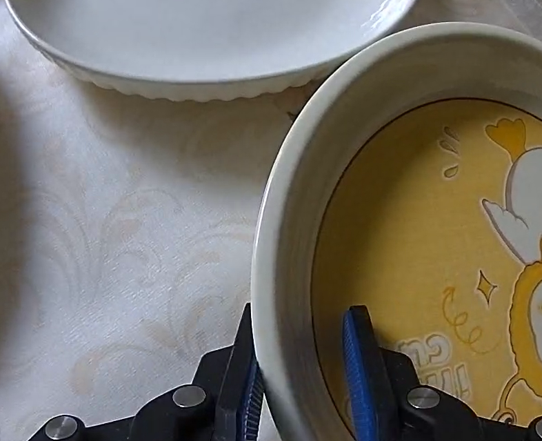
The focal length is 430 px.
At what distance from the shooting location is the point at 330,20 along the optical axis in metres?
0.172

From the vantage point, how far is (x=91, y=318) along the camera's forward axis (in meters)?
0.130

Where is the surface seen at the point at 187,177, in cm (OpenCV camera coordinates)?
(-3.0, -1.5, 14.7)

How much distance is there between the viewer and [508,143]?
5.91 inches

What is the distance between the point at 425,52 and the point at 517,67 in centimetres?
4.6

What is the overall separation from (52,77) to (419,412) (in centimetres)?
17.0

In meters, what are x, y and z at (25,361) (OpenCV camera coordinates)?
(-0.085, 0.048, 0.122)

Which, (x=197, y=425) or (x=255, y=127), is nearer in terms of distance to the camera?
(x=197, y=425)

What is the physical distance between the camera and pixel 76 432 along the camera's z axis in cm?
7.1

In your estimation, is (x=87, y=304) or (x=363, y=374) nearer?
(x=363, y=374)

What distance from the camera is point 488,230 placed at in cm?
14.0

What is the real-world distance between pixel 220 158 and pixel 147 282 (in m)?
0.051

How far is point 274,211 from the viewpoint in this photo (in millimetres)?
111

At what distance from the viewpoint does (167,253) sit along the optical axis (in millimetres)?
139

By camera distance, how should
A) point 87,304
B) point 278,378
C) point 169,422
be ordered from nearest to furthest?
point 169,422, point 278,378, point 87,304

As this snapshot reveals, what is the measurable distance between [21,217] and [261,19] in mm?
126

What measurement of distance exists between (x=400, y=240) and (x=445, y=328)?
33 mm

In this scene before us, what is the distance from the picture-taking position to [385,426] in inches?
2.90

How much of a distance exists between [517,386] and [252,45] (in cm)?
16.6

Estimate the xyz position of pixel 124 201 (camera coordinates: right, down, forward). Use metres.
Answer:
(-0.051, -0.006, 0.142)

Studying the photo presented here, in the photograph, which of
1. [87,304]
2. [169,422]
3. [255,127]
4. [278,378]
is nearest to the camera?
[169,422]

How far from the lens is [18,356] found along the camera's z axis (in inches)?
4.81

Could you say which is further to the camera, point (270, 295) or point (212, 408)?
point (270, 295)
